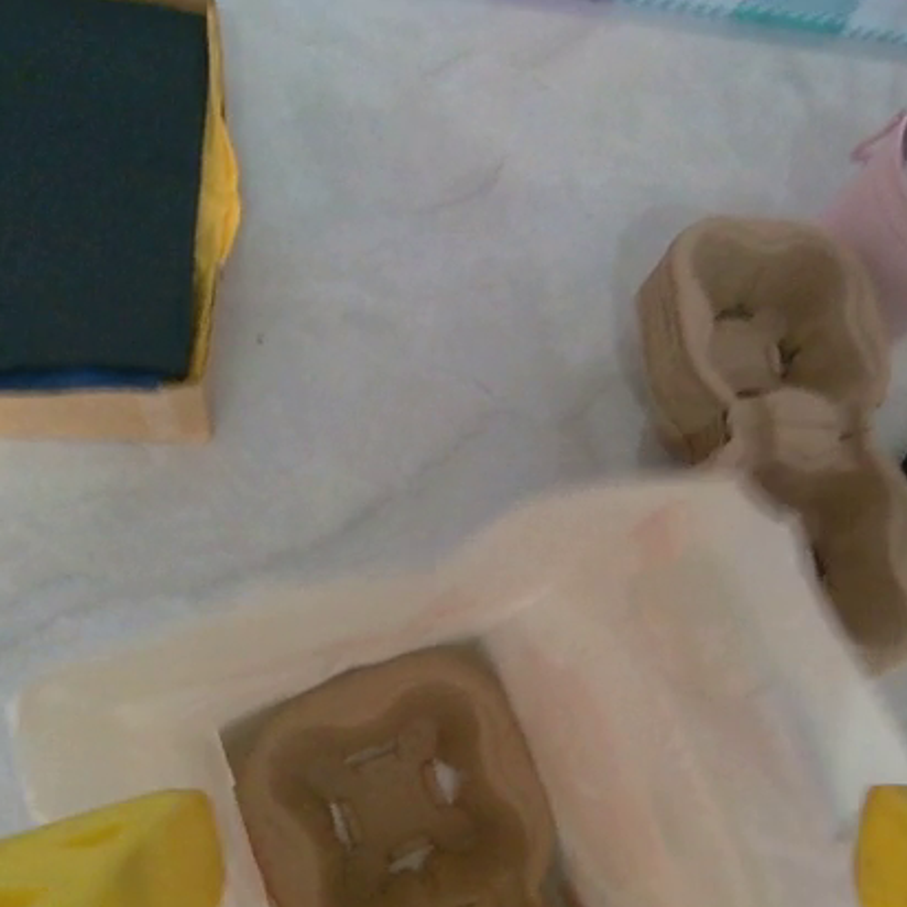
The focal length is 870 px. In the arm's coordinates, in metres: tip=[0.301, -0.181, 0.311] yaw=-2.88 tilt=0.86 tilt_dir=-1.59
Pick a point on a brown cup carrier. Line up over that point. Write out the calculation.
Brown cup carrier: at (414, 824)
Going straight down, the gripper lands at: (325, 833)
Gap right in the picture ~ 0.036 m
Gap up in the picture ~ 0.004 m
Picture right, in the arm's axes = (cos(yaw), sin(yaw)) = (cos(-2.88), sin(-2.88)) = (-0.966, -0.259)
Picture up, in the arm's axes = (-sin(yaw), cos(yaw)) = (0.259, -0.966)
Move = gap right * picture right + gap up * picture up = 0.036 * (-0.966, -0.259) + 0.004 * (0.259, -0.966) = (-0.034, -0.013) m
Target = tip + move = (0.301, -0.181) + (-0.034, -0.013) = (0.267, -0.194) m
Distance to move = sqrt((-0.034)**2 + (-0.013)**2) = 0.036 m
Already lined up (within 0.02 m)? 0.036 >= 0.02, so no
